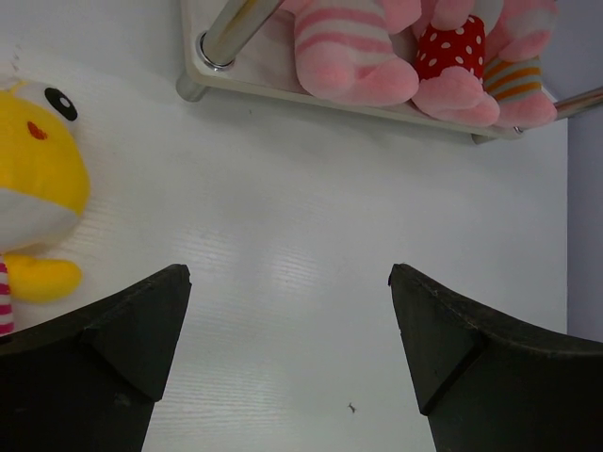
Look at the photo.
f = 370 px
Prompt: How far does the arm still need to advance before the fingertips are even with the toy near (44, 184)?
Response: Counting only the direction the gripper points, the toy near (44, 184) is ahead of the jaw tips by 7 cm.

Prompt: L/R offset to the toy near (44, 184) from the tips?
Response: Laterally, the toy near (44, 184) lies away from the gripper tips by 14 cm left.

